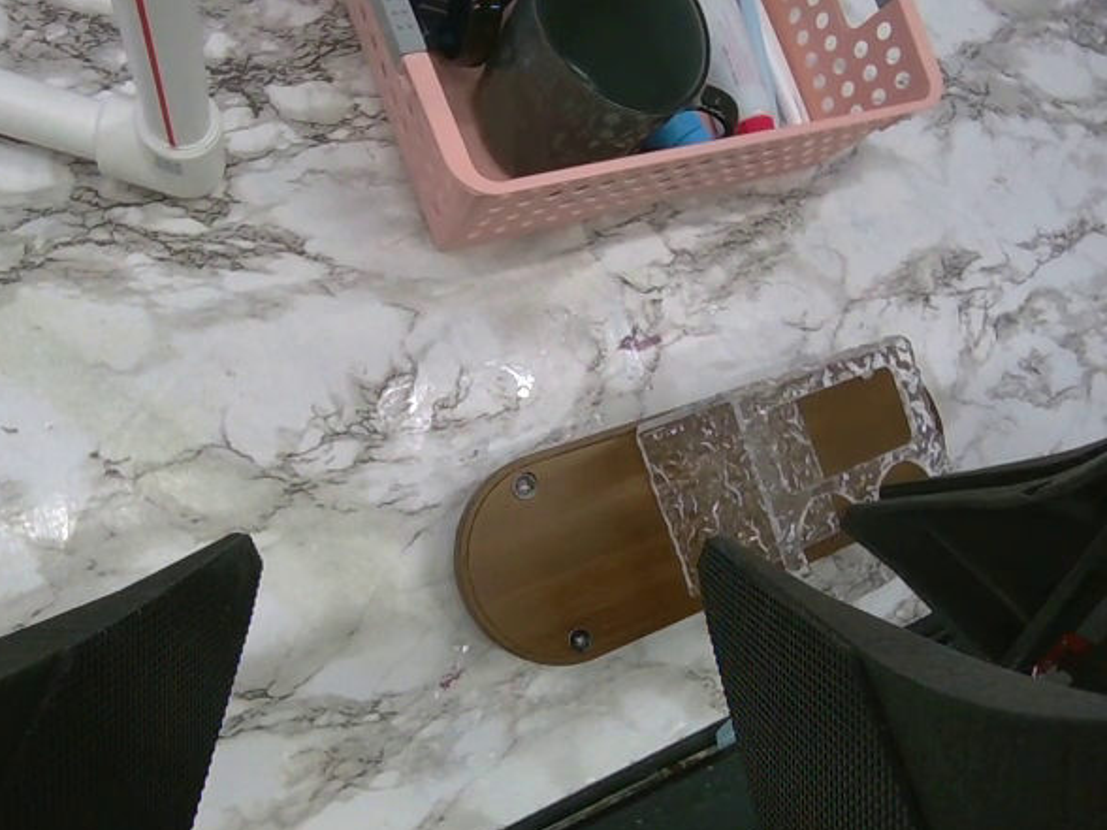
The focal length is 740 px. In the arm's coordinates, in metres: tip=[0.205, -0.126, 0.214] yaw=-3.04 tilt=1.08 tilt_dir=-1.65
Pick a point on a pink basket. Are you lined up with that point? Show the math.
Pink basket: pixel (870, 74)
Spot straight below the gripper: (352, 574)
Gap right in the picture: about 0.280 m
Gap up in the picture: about 0.287 m
Picture right, in the arm's axes = (cos(yaw), sin(yaw)) = (cos(-3.04), sin(-3.04)) = (-0.995, -0.101)
Picture up, in the arm's axes = (-sin(yaw), cos(yaw)) = (0.101, -0.995)
Move = gap right * picture right + gap up * picture up = 0.280 * (-0.995, -0.101) + 0.287 * (0.101, -0.995) = (-0.250, -0.314) m
New position = tip + move = (0.205, -0.126) + (-0.250, -0.314) = (-0.045, -0.440) m
Length of the move = sqrt((-0.250)^2 + (-0.314)^2) = 0.401 m
Lined up (within 0.02 m)? 0.401 >= 0.02, so no
